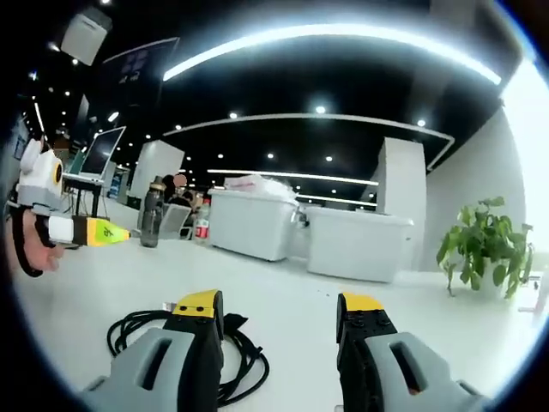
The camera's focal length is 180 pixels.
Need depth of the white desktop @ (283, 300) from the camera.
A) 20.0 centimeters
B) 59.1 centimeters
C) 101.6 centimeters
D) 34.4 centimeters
D)
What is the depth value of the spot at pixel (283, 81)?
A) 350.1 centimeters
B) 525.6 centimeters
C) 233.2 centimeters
C)
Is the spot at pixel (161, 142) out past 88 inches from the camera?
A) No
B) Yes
B)
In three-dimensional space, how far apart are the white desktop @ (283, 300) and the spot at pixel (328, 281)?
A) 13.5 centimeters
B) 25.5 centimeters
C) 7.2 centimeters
B)
